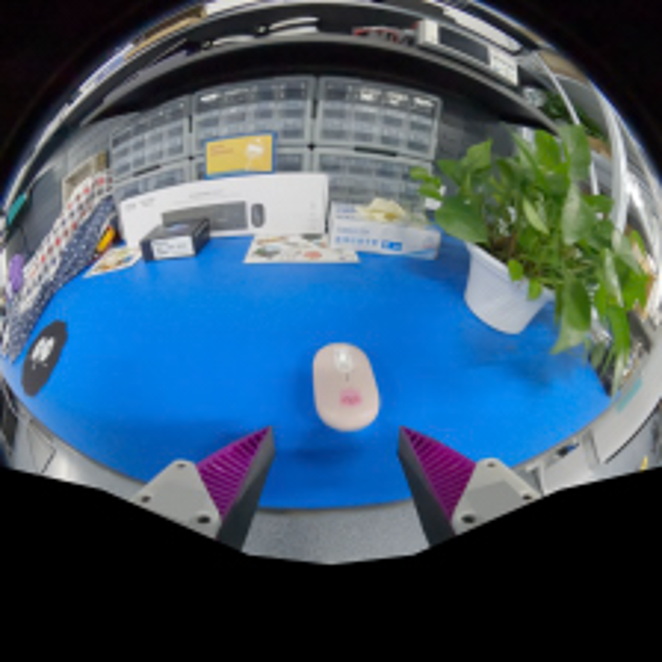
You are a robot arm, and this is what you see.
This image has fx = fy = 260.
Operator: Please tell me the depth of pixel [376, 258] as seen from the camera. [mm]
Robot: 487 mm
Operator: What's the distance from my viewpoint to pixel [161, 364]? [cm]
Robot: 26.1 cm
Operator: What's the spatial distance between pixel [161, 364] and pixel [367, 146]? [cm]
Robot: 57.6 cm
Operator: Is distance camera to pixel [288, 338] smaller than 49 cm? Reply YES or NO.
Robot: YES
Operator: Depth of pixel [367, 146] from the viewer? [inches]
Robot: 18.4 in
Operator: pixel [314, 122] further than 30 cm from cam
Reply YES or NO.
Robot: YES
